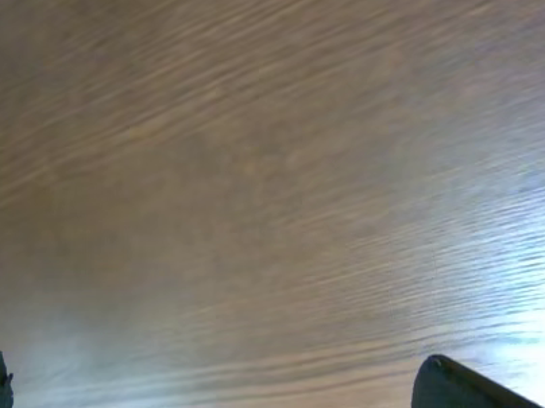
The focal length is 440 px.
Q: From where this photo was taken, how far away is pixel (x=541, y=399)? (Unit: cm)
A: Around 24.7 cm
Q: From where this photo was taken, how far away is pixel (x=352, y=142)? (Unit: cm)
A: Around 21.8 cm
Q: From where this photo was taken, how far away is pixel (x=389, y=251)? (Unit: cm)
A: Around 23.2 cm
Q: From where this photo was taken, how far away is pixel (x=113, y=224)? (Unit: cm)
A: Around 24.6 cm
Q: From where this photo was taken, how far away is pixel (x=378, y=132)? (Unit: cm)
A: Around 21.6 cm
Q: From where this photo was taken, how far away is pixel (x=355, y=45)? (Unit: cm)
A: Around 20.5 cm
